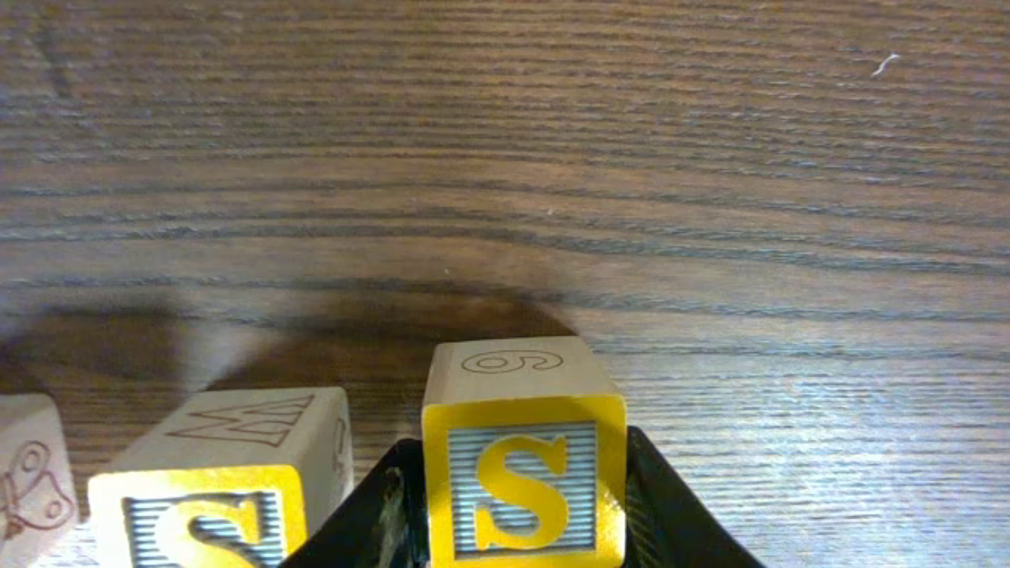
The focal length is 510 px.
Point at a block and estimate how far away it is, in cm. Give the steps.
Position in the image: (524, 423)
Opposite edges: (425, 452), (625, 452)
Apparent span = 625 − 425 = 200 px
Physical span ≈ 3.0 cm
Depth = focal length × physical span ÷ apparent span = 510 × 3.0 ÷ 200 = 7.7 cm
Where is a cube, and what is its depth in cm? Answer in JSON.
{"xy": [37, 482], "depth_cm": 9.5}
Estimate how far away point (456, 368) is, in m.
0.09
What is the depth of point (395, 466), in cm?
7.8
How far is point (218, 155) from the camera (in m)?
0.10
